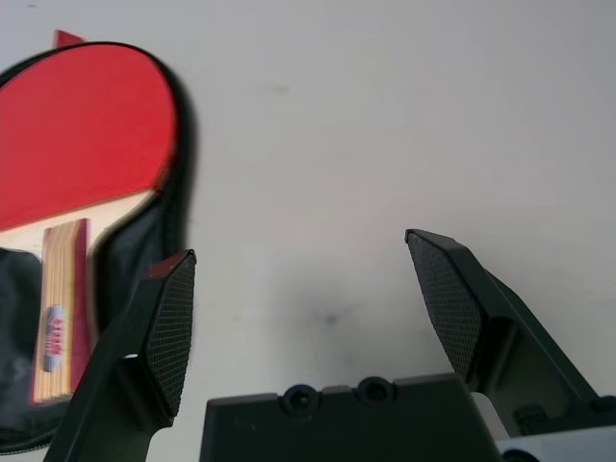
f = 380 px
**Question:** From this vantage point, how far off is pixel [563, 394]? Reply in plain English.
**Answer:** Pixel [563, 394] lies at roughly 0.068 metres from the camera.

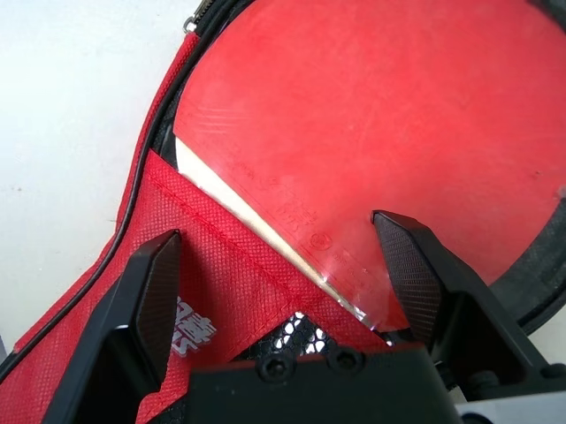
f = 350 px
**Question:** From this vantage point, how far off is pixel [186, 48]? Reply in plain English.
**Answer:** Pixel [186, 48] lies at roughly 0.148 metres from the camera.

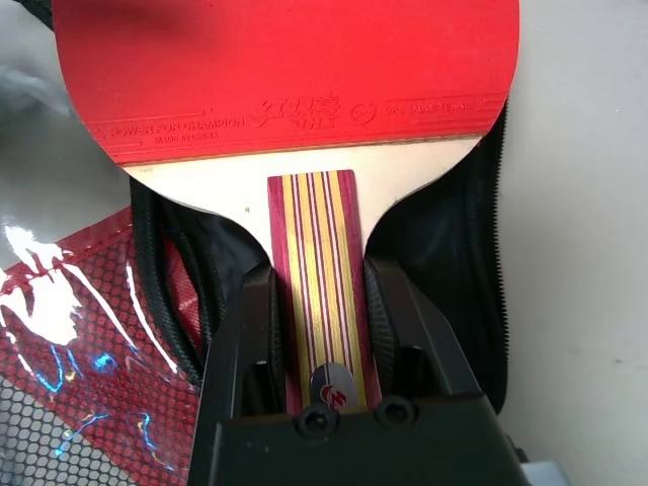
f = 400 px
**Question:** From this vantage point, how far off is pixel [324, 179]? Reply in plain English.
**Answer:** Pixel [324, 179] lies at roughly 0.123 metres from the camera.

